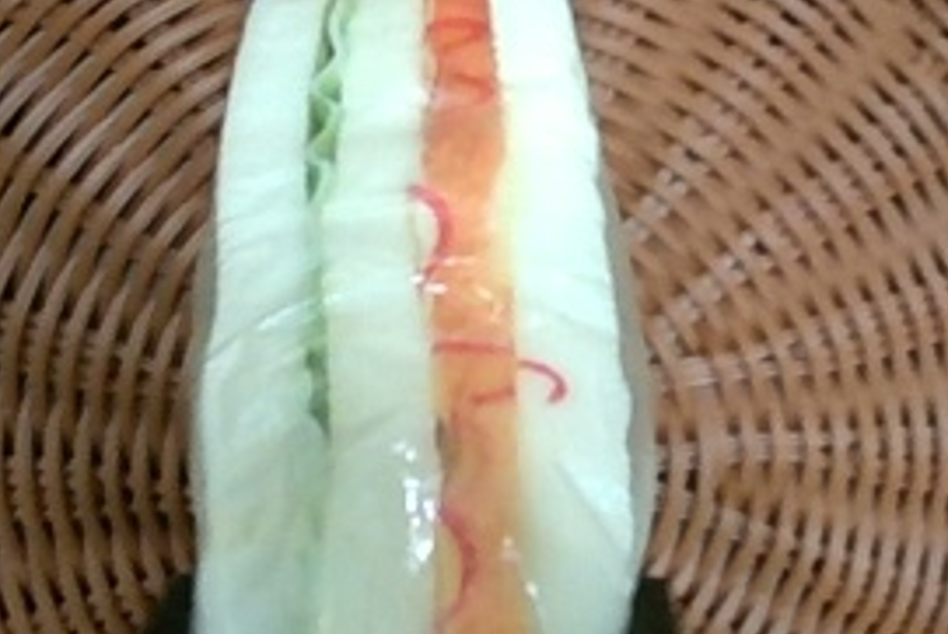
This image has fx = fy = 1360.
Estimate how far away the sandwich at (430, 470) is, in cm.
14.6
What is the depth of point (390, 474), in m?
0.141
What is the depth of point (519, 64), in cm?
16.3
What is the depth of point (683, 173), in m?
0.236
